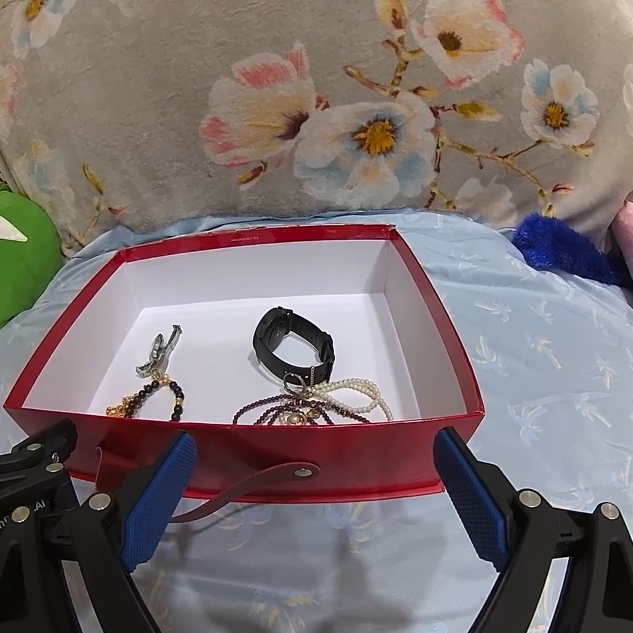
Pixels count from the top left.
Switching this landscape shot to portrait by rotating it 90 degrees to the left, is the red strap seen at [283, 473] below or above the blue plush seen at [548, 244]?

Below.

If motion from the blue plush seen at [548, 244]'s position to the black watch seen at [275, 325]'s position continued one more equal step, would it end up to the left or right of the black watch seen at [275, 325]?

Left.

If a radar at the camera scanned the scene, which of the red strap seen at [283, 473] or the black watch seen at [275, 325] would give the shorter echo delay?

The red strap.

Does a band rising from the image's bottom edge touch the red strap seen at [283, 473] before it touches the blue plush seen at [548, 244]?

Yes.

